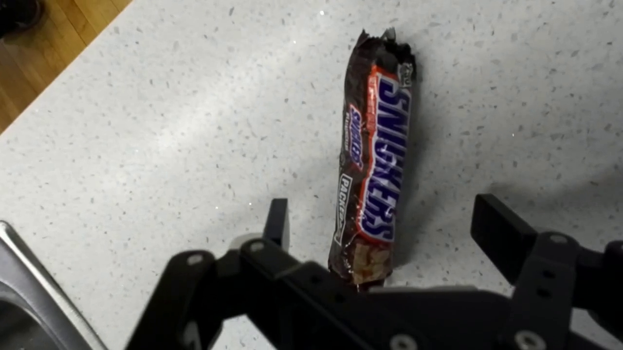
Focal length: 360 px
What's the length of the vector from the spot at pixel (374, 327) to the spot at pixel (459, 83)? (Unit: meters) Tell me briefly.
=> roughly 0.134 m
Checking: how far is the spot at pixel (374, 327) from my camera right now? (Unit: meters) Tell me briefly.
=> It's roughly 0.074 m from the lens.
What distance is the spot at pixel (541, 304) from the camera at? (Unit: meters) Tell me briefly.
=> 0.079 m, roughly.
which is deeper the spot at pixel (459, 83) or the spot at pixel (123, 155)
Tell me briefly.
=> That would be the spot at pixel (123, 155).
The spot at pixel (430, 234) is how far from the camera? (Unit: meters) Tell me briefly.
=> Approximately 0.190 m.
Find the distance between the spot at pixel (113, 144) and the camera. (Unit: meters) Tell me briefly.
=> Depth: 0.223 m.
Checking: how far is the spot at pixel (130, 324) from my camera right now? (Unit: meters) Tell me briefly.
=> 0.257 m.
